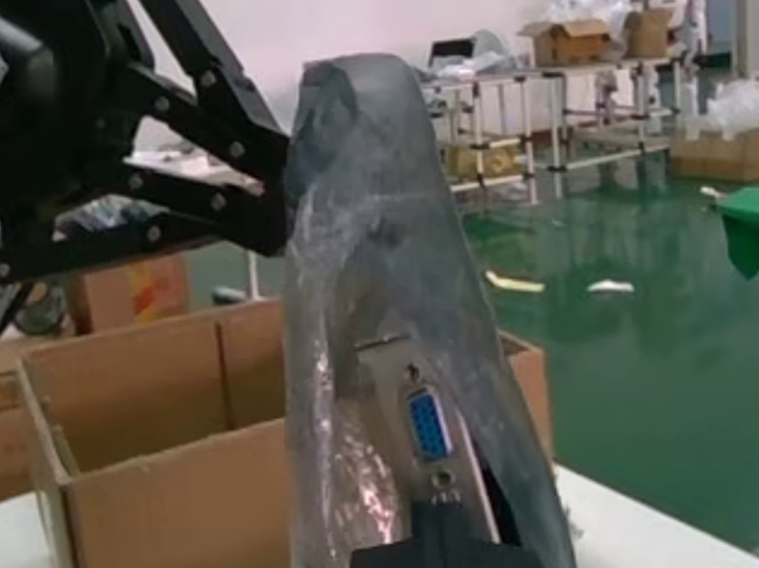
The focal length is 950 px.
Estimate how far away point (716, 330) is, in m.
3.020
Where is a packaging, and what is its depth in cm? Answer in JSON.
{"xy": [148, 290], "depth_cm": 206.1}
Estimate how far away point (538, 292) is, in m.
3.554
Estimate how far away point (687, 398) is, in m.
2.569
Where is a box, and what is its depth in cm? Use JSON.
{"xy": [745, 157], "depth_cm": 475.4}
